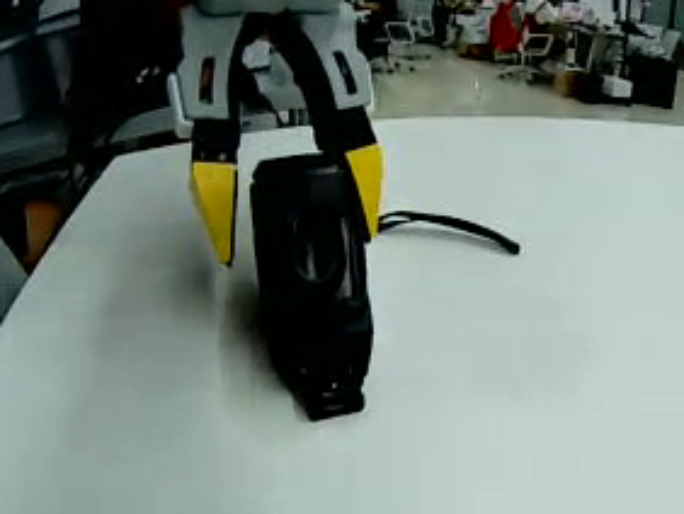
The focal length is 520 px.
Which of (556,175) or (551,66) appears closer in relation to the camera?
(556,175)

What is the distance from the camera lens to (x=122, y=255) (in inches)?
13.38

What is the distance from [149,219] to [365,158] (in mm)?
212

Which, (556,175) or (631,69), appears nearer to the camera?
(556,175)

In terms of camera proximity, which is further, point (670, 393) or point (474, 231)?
point (474, 231)

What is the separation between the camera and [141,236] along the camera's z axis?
36.4cm

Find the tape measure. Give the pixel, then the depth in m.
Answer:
[311, 284], 0.199 m

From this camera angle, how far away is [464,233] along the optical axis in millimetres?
343

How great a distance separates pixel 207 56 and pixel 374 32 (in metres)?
5.023

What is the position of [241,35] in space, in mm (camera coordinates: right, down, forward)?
(-53, -115, 245)

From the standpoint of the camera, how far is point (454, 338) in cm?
24.4

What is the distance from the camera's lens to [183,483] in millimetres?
175

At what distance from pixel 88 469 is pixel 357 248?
14.5 cm

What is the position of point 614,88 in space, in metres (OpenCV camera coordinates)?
(2.377, -1.571, 3.941)

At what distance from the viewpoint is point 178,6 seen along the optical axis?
0.243 meters

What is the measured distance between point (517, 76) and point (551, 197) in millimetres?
4942

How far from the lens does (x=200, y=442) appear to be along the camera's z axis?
0.632 feet

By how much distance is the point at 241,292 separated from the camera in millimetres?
291
